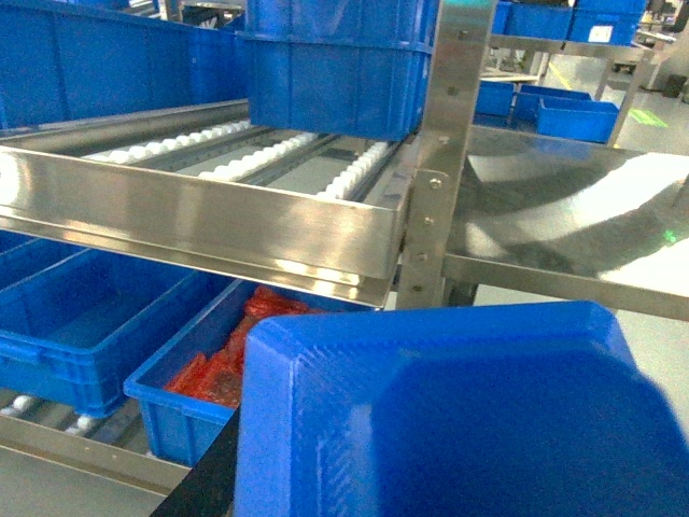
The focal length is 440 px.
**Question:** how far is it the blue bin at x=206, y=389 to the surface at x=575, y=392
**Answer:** ~31.5 inches

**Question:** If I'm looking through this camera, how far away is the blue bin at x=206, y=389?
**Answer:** ~30.8 inches

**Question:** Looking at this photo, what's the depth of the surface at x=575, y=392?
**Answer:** ~2.7 inches

